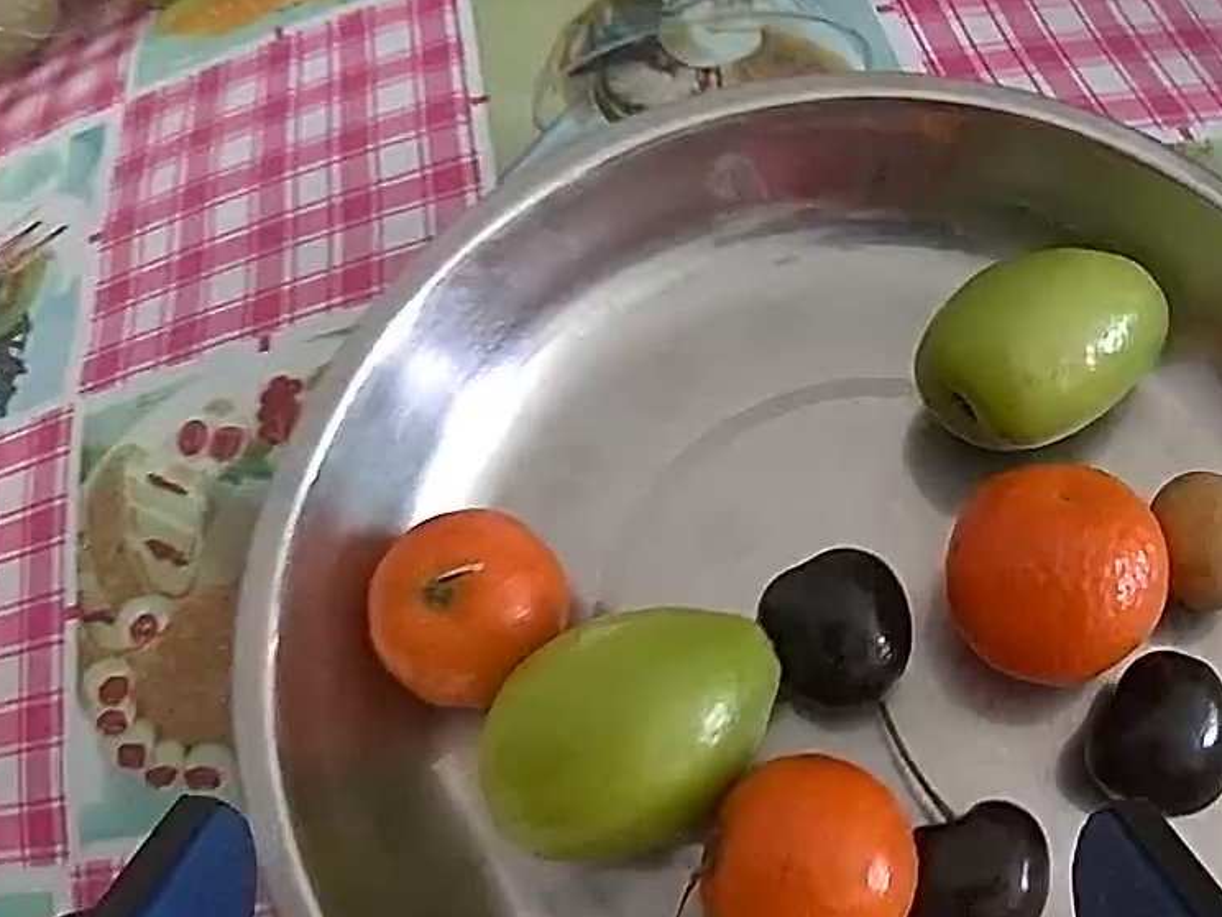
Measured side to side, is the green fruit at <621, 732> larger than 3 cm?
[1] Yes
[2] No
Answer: 1
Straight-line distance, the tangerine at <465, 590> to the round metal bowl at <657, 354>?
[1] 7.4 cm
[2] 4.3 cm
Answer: 1
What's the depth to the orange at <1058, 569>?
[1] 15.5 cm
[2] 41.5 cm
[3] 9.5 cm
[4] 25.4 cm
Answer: 1
